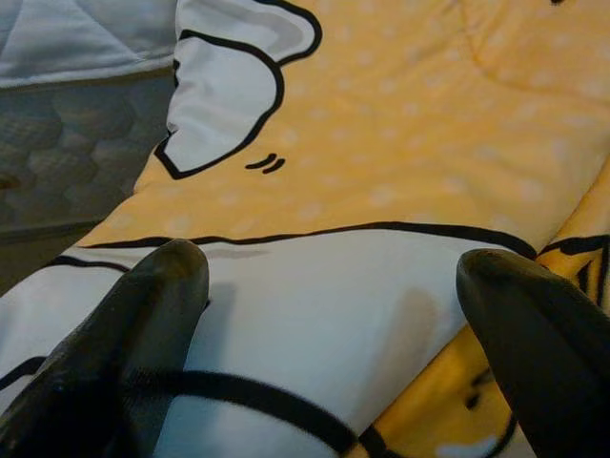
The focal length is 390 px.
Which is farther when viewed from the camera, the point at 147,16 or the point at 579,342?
the point at 147,16

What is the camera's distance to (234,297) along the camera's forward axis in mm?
120

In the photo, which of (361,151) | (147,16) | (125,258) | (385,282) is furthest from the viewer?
(147,16)

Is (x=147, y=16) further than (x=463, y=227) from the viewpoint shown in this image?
Yes

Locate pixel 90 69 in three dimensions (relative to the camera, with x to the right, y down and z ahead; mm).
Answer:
(-171, -123, 306)

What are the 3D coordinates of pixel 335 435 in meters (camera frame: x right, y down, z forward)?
(0.008, 0.054, 0.098)

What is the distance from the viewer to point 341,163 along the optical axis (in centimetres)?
19.9

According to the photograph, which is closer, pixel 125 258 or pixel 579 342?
pixel 579 342

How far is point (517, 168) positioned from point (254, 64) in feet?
0.550

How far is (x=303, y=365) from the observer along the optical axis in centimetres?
10.1

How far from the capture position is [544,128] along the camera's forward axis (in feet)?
0.559

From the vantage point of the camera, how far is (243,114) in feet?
0.761

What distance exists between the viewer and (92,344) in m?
0.062

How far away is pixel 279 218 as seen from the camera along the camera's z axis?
0.545 feet

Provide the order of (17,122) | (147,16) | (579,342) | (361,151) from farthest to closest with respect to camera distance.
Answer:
1. (17,122)
2. (147,16)
3. (361,151)
4. (579,342)

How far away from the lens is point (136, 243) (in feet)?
0.497

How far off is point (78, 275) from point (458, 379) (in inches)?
5.13

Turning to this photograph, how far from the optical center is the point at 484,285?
90 millimetres

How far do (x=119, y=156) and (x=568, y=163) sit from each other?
0.398m

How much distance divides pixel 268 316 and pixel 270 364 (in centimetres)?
1.6

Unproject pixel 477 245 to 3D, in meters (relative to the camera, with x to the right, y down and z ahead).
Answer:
(0.059, 0.007, 0.132)

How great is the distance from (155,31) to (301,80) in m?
0.136

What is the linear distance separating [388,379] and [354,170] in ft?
0.361
